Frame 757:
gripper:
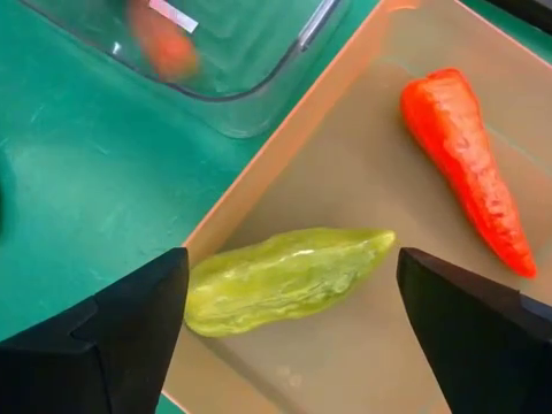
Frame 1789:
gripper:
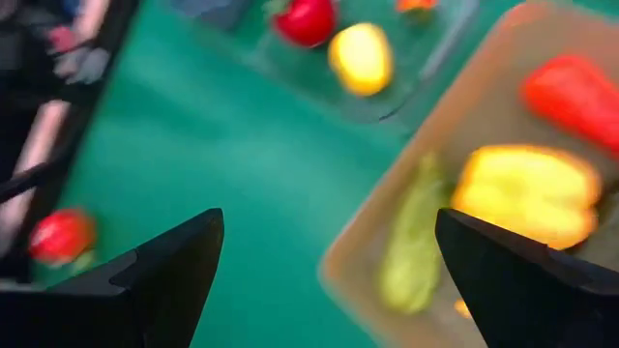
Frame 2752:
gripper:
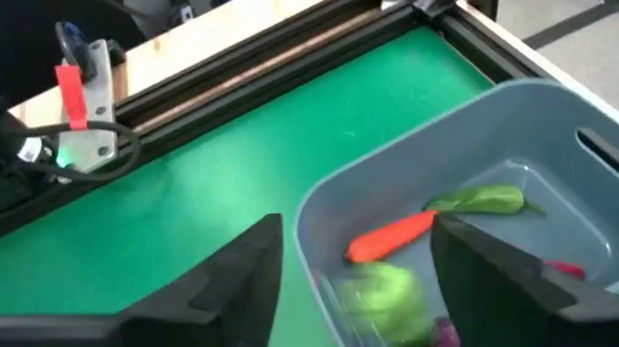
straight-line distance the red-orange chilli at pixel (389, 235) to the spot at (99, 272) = 20.2cm.
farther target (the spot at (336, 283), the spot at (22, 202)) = The spot at (22, 202).
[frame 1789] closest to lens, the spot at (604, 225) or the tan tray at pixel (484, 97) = The spot at (604, 225).
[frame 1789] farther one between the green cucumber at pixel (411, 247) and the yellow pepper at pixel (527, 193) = The green cucumber.
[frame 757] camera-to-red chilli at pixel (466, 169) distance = 22.9cm.
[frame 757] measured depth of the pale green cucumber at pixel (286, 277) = 21.0cm.
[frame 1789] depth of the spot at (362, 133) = 32.4cm.
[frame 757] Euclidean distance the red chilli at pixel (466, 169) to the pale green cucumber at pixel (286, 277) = 12.7cm.
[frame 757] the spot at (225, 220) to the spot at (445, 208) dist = 14.7cm.
